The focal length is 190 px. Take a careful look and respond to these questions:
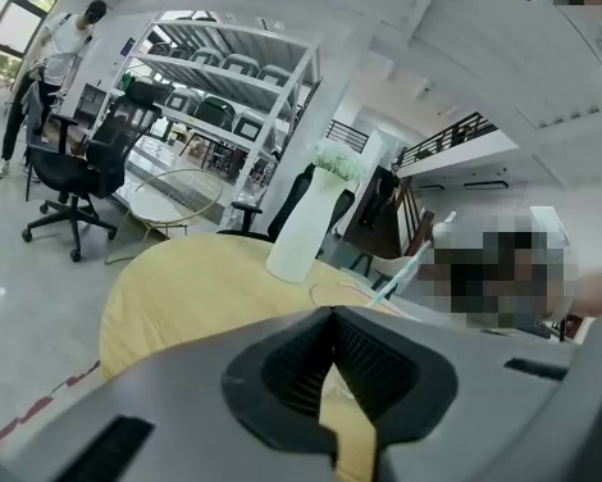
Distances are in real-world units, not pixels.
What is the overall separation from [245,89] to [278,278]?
1684mm

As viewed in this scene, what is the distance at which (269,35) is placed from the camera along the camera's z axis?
0.987 meters

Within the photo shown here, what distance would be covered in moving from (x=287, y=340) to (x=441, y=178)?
5.831 m

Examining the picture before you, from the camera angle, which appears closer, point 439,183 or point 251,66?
point 251,66

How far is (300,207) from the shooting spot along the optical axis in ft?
1.270

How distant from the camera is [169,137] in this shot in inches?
222.64

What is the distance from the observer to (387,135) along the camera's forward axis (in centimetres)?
548.4

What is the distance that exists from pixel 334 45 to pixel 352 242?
3.433 meters

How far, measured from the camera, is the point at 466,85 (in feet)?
3.966

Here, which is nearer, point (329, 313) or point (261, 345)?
point (261, 345)

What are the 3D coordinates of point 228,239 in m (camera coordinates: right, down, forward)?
(-0.175, -0.002, 0.463)

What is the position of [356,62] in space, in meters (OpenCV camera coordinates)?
(0.490, -1.707, 1.335)

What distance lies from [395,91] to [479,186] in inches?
153.43

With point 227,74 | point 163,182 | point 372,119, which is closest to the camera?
point 227,74

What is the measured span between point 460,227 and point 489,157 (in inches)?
142.25

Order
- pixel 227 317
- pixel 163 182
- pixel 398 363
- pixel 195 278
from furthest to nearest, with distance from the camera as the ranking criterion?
pixel 163 182
pixel 195 278
pixel 227 317
pixel 398 363

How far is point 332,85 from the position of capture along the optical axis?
1419 mm

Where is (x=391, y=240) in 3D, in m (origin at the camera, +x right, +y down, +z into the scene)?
(2.218, 0.024, 4.468)

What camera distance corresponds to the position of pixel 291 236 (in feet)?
1.272

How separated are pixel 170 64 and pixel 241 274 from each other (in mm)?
2085

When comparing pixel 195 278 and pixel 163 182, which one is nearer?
pixel 195 278

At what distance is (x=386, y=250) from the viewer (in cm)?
415.3

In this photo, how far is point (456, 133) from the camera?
11.025ft
